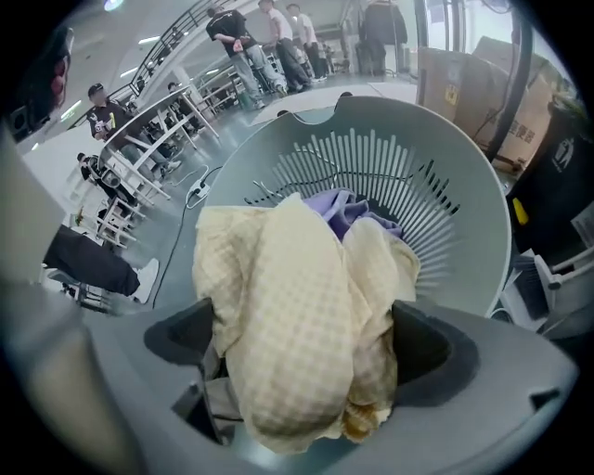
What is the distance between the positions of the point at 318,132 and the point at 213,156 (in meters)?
1.28

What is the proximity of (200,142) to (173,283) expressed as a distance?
2.29 meters

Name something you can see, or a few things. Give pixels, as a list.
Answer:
- round grey laundry basket (464, 185)

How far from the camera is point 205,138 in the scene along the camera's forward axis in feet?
5.65

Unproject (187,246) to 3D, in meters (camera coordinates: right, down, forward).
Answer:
(-0.565, 0.062, 0.622)

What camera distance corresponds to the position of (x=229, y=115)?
6.784 ft

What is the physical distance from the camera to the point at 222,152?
1040 mm

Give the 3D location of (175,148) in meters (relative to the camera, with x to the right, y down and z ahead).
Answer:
(-2.701, -1.936, 2.279)

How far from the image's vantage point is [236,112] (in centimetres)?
199.6

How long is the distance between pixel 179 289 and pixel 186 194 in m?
0.77

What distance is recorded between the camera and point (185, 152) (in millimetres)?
1835

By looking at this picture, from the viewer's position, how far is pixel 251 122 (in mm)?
1244

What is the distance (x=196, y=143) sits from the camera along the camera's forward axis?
1847 millimetres

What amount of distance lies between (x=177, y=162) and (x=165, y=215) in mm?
1180

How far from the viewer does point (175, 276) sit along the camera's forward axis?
22.18 inches
